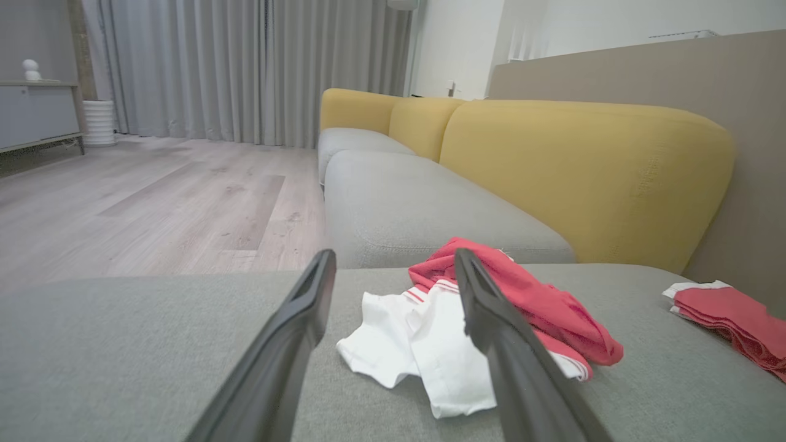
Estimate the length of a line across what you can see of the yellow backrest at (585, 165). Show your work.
Real size ≈ 42.0 cm
Edge pixels: (576, 254), (593, 103)
Size in the image = √((593 - 576)² + (254 - 103)²) = 152 px
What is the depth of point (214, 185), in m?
1.808
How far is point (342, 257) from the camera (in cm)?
64.0
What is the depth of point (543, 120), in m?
0.933
